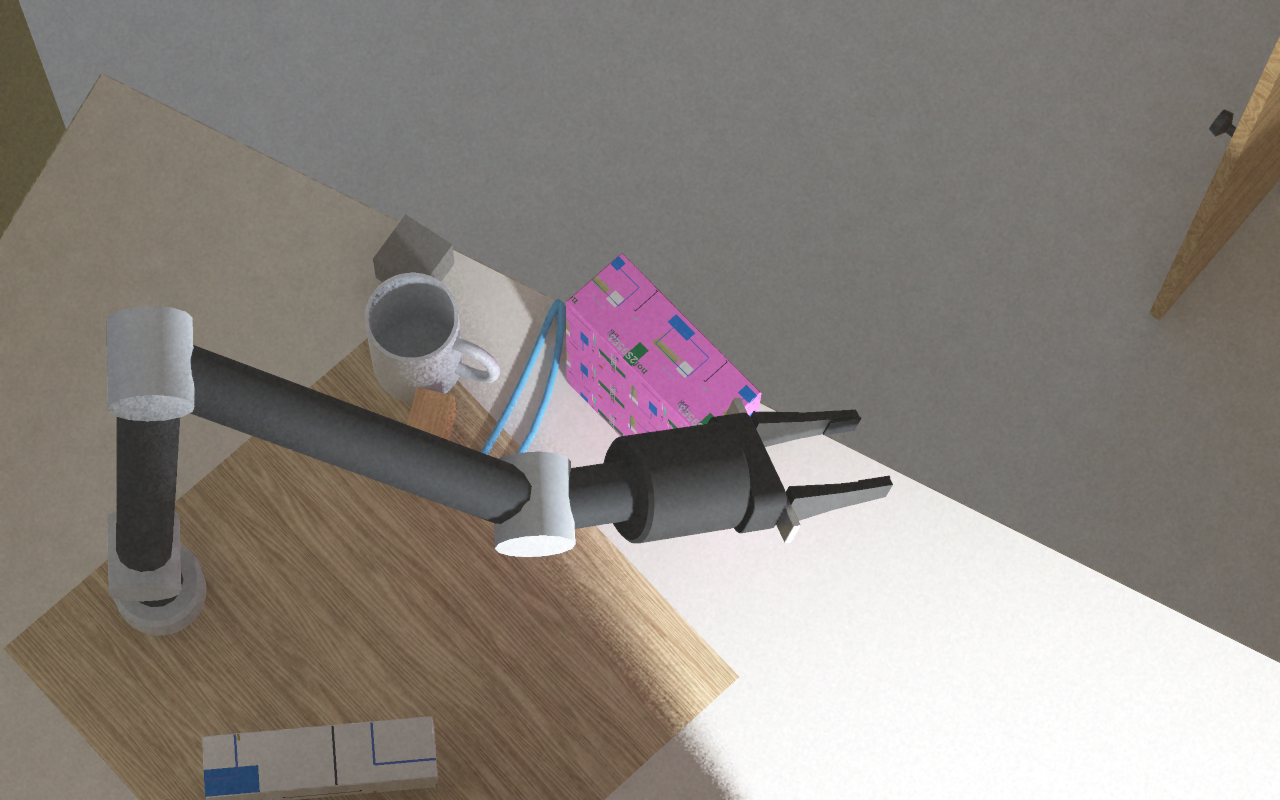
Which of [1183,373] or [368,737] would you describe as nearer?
[368,737]

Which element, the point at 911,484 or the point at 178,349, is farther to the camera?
the point at 911,484

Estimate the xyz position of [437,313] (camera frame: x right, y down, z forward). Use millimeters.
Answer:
(-160, -68, 2800)

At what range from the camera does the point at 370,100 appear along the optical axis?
3818mm

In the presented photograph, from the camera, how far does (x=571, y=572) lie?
9.089 feet

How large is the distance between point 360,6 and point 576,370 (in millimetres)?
1189

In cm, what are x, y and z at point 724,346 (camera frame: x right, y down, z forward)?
(8.9, -5.6, 374.1)

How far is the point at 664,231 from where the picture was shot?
3779 millimetres

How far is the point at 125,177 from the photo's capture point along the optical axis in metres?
2.86

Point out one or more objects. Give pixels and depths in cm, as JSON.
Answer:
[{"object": "box", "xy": [321, 760], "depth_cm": 268.4}, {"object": "mug", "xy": [420, 338], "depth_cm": 282.2}]

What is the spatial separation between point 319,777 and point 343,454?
46.6 cm

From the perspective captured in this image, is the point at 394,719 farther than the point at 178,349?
Yes

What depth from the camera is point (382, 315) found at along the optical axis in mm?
2779

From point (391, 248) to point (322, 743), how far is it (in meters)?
0.40

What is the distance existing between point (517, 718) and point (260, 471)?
0.28 metres

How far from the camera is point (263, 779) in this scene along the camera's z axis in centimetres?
267.9

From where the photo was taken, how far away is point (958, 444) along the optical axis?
3712 millimetres

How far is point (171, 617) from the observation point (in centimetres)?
271.8
